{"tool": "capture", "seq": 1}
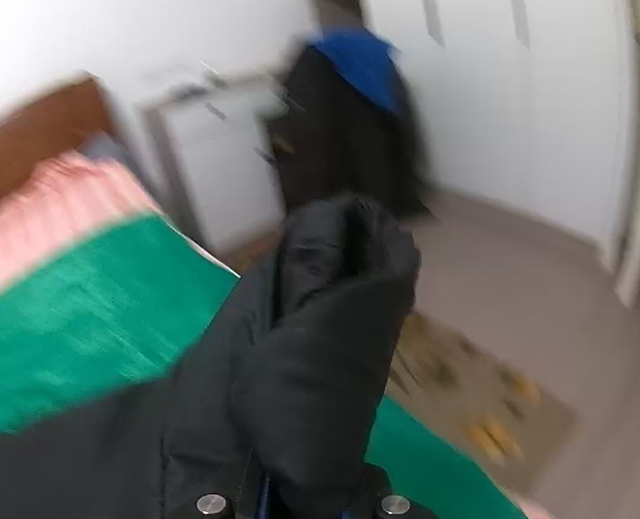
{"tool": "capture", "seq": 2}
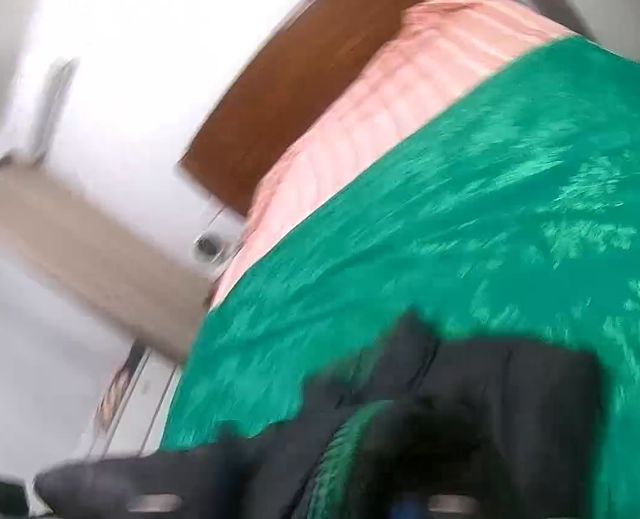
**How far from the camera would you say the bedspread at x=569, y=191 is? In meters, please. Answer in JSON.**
{"value_m": 0.45}

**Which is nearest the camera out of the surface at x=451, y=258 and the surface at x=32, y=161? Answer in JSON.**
{"value": "surface at x=451, y=258"}

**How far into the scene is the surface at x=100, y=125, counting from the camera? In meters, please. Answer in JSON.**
{"value_m": 2.26}

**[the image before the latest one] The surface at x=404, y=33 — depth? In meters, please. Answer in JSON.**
{"value_m": 1.96}

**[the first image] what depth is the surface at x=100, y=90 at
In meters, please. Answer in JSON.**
{"value_m": 1.73}

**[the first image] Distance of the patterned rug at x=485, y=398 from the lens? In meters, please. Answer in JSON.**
{"value_m": 1.20}

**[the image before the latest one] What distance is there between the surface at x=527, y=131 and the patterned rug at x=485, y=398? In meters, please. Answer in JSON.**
{"value_m": 1.40}

